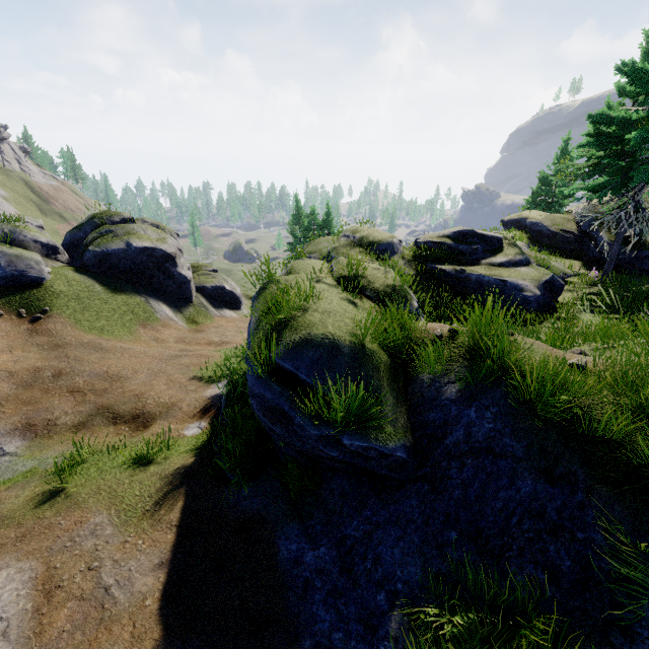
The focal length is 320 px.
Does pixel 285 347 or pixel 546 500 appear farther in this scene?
pixel 285 347

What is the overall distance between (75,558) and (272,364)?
4143 mm

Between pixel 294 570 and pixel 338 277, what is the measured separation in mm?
7011

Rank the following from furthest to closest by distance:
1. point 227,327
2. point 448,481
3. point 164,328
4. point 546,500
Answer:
point 227,327, point 164,328, point 448,481, point 546,500

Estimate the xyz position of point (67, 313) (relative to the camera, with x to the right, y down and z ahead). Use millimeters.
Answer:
(-11128, -461, 14047)

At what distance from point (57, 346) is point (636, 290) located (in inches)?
863

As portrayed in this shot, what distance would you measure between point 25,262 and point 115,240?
4358 mm

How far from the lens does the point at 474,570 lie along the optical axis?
4.06m

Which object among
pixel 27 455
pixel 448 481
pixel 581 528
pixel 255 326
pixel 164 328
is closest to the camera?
pixel 581 528

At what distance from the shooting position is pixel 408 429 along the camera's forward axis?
5.35 m

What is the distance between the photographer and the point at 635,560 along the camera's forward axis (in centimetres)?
338

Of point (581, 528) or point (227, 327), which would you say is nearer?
point (581, 528)

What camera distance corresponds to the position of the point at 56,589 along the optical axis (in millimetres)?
4547

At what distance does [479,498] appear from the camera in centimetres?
450

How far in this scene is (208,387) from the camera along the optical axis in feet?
35.6

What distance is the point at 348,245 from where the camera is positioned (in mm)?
15055

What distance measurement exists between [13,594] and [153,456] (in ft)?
9.75

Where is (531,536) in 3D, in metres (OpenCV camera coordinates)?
(2.55, 2.61, 3.98)

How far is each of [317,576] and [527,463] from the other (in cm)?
335

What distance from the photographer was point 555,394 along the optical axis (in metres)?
4.48

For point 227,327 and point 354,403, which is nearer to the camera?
point 354,403

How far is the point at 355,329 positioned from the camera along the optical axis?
20.6 ft

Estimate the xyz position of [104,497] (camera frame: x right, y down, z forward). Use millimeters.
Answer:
(-4067, 3203, 6012)
